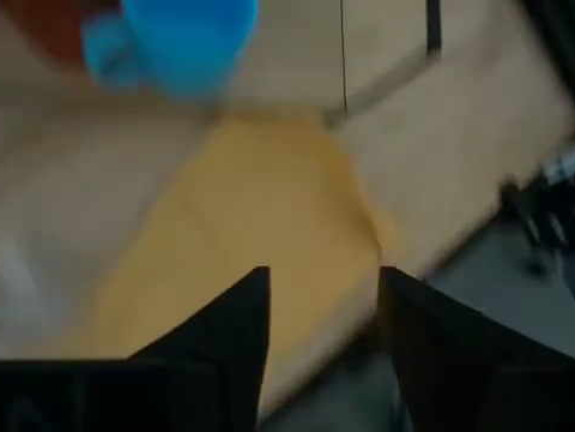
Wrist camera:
[request] Pixel (376, 100) further away than pixel (46, 153)? Return a boolean.
[reply] true
[request] At what distance from the camera does the yellow cloth at (255, 228) appear? (in m) Reply in plain English.
[reply] That's 0.373 m.
[request] Judging from the image, how far is the yellow cloth at (255, 228) from pixel (46, 153)? (in m) Reply in plain English.
[reply] Approximately 0.195 m.
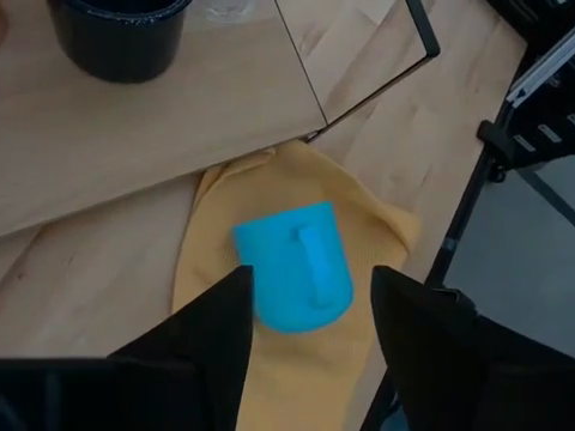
[request] Pixel (197, 52) further away than pixel (549, 141)? Return a boolean.
[reply] false
[request] At what distance from the camera does the bright blue mug at (297, 265) appear? (in m) Reply in plain English.
[reply] That's 0.281 m.
[request] Judging from the image, how far is the bright blue mug at (297, 265) from pixel (549, 141)? (in m) Reply in plain English.
[reply] Approximately 0.619 m.
